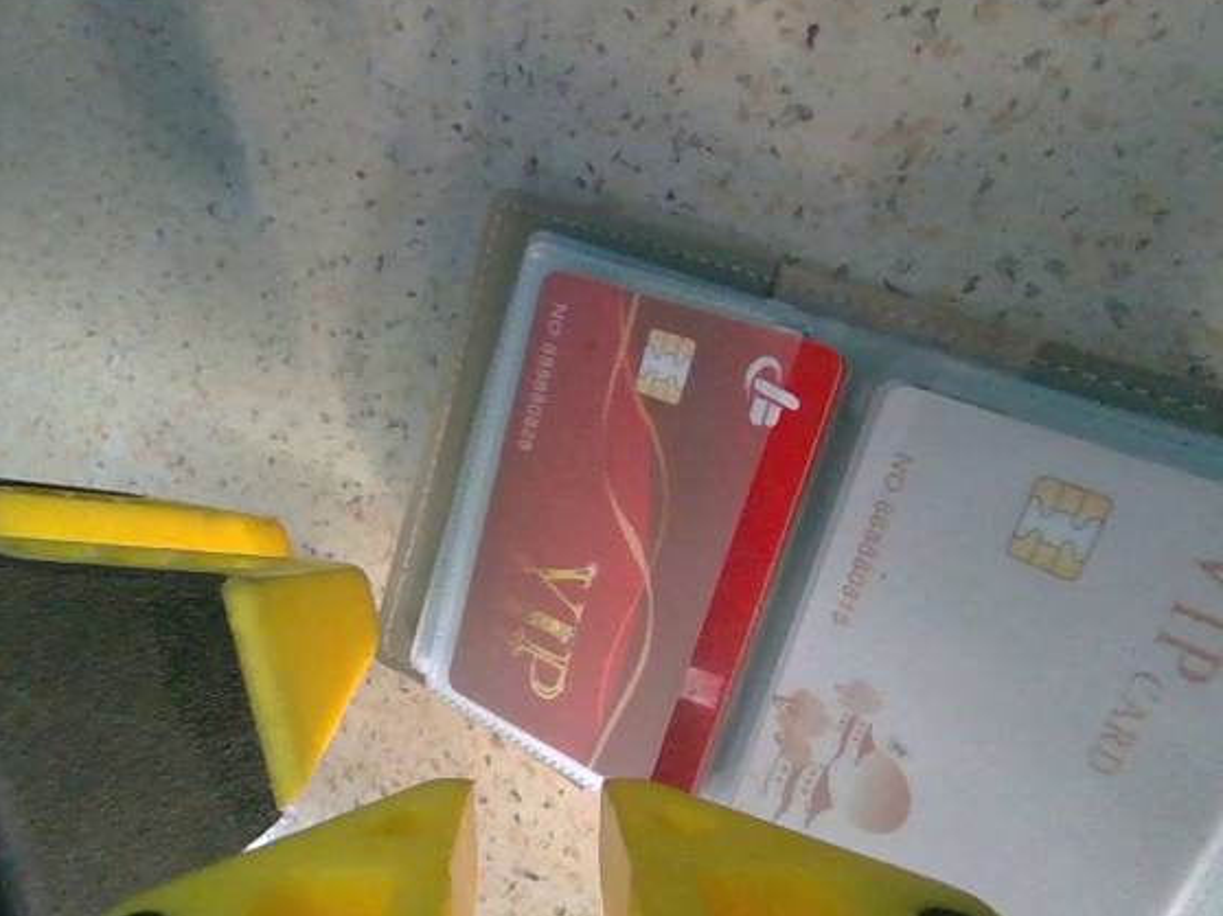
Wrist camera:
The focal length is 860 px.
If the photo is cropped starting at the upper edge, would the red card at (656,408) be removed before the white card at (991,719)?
yes
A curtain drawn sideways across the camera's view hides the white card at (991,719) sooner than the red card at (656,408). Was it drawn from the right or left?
right
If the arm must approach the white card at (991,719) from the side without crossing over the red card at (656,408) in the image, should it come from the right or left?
right
